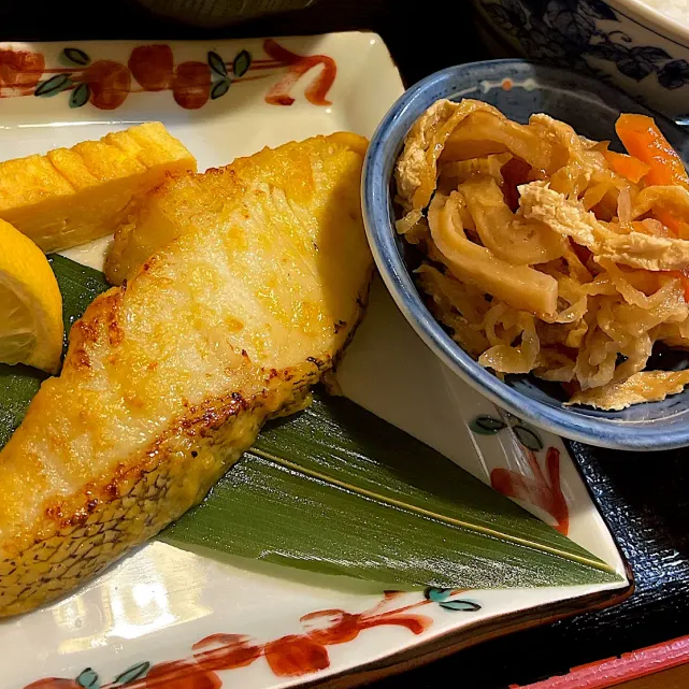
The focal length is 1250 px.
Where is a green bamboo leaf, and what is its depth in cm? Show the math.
Location: (377, 512)
Opposite edges: (219, 483), (606, 563)
Apparent span = √((606 − 219)² + (563 − 483)²) = 395 px
Real span ≈ 8.8 cm
Distance = focal length × real span / apparent span = 1250 × 8.8 / 395 = 27.8 cm
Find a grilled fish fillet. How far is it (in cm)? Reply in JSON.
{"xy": [149, 393], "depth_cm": 25.9}
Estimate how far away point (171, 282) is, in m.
0.27
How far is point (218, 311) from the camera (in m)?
0.27
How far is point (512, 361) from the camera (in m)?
0.27
